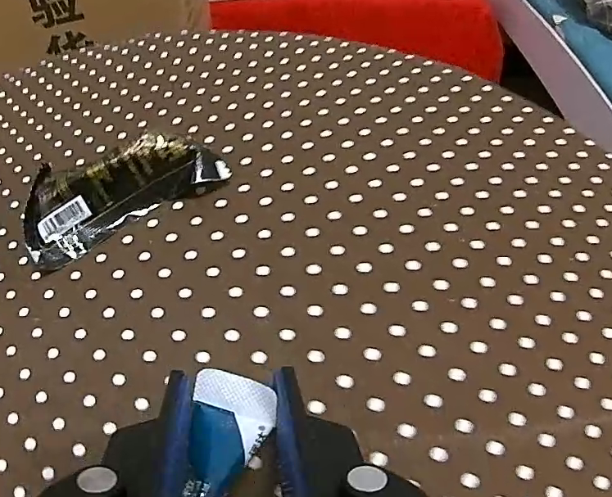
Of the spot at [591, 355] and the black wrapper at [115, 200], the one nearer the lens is the spot at [591, 355].
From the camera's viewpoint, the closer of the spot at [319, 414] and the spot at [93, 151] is the spot at [319, 414].
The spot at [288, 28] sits 1214 mm from the camera.
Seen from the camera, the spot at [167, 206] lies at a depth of 194 mm.
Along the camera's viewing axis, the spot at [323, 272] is 173 mm out.
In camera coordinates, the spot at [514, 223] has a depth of 184 mm.
